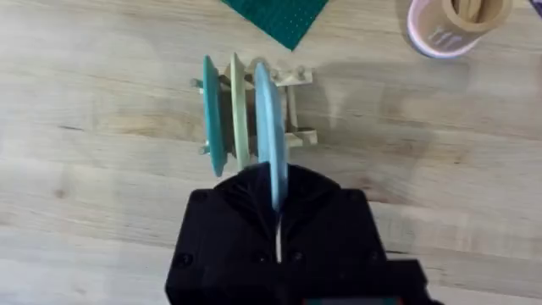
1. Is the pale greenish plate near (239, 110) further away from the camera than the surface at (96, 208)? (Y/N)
N.
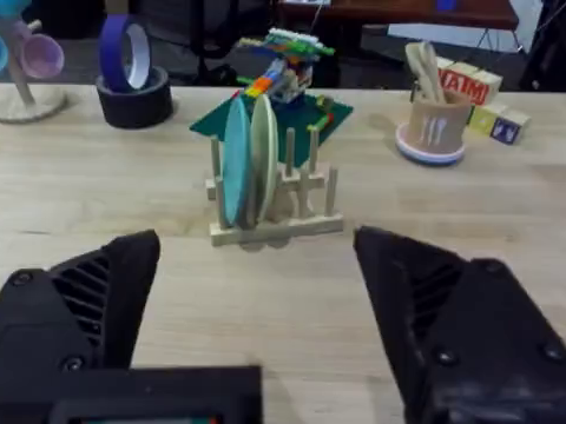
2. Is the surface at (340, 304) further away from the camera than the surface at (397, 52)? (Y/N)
N.
